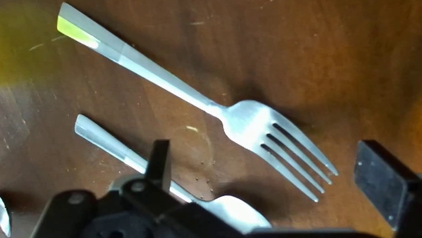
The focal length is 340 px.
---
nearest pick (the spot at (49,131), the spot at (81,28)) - the spot at (81,28)
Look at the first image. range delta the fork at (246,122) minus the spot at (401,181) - 6.3 centimetres
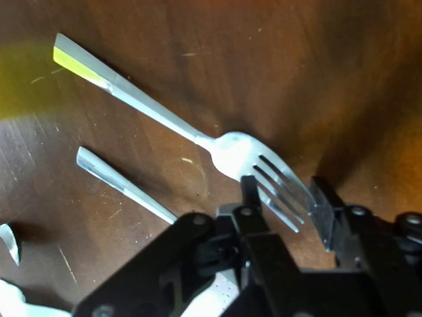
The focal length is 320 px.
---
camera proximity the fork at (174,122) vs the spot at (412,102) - the spot at (412,102)
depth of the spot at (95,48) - 20.1 centimetres
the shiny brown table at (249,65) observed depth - 16.6 centimetres
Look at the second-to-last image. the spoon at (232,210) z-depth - 21.0 centimetres
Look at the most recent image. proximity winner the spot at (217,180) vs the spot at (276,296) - the spot at (276,296)
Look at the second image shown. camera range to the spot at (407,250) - 11.3 centimetres
